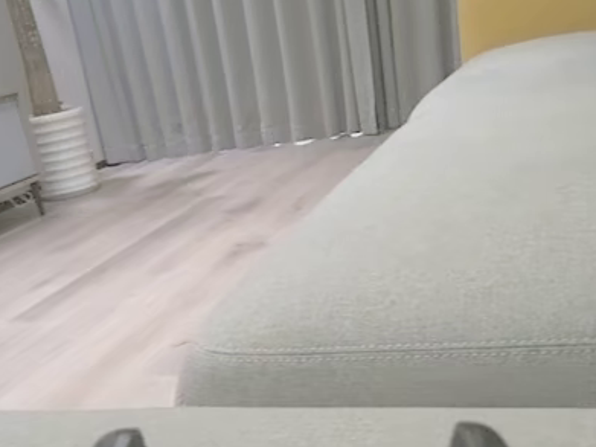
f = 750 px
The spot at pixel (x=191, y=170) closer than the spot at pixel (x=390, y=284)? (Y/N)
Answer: N
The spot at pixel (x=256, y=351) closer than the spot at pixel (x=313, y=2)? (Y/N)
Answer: Y
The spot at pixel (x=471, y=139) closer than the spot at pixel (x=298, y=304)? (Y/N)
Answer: N
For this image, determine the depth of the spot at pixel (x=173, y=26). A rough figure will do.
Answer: 4023 mm
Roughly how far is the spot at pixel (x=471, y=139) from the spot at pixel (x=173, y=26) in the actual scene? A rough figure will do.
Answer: 3215 mm
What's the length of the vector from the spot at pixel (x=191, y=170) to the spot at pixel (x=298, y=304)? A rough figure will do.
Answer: 3110 mm
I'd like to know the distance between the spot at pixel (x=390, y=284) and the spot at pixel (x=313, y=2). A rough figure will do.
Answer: 3363 mm
